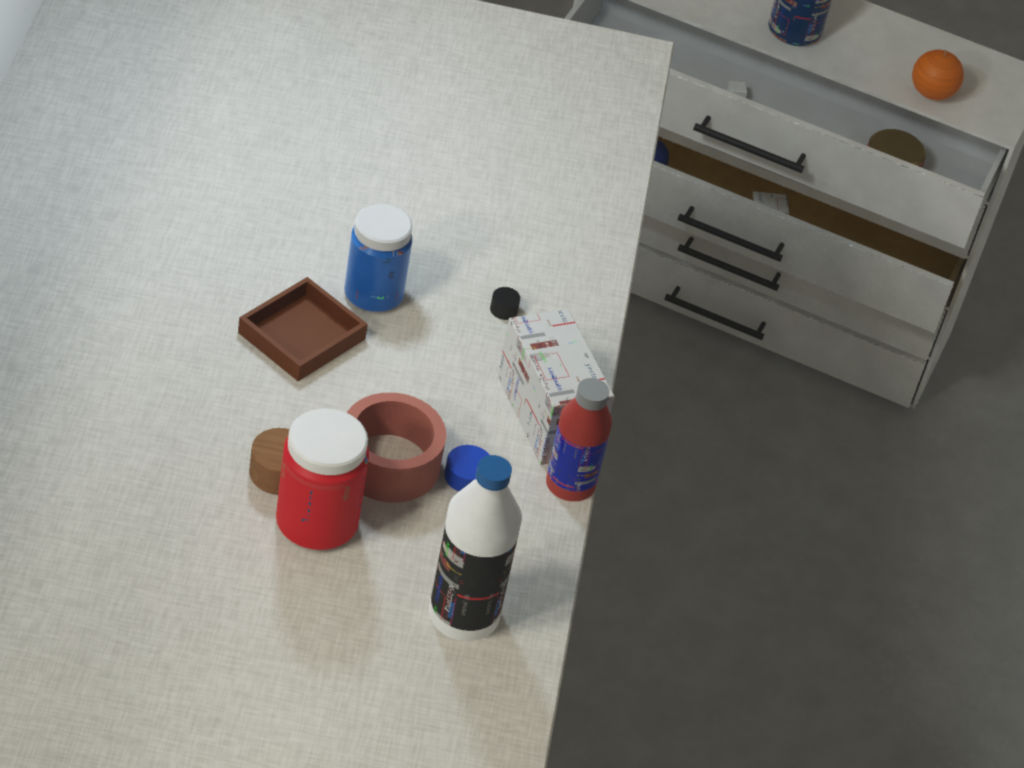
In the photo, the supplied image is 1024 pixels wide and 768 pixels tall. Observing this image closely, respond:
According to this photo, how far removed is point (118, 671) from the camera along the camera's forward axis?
2148 mm

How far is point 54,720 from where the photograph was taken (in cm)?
210.3

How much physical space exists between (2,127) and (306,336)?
43.5cm

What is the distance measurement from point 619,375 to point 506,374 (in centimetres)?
137.6

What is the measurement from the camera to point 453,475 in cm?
234.4

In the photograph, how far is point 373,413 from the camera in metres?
2.36

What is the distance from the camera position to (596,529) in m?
3.58

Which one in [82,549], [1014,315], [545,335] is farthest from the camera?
[1014,315]

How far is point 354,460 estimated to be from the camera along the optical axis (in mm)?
2202

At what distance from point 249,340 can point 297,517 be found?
0.27m

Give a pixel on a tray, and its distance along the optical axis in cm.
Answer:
(302, 328), 247.1 cm

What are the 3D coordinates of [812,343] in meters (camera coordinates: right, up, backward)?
(0.470, 0.063, -3.839)

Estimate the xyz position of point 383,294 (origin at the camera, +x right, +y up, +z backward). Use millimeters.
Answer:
(-130, 91, -2483)

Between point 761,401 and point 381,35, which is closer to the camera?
point 381,35

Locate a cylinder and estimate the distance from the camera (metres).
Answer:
(463, 465), 2.350 metres

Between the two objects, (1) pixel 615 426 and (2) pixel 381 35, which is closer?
(2) pixel 381 35

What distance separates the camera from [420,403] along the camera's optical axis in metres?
2.36

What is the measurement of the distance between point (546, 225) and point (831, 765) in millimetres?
1063

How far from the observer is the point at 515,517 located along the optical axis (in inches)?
84.26
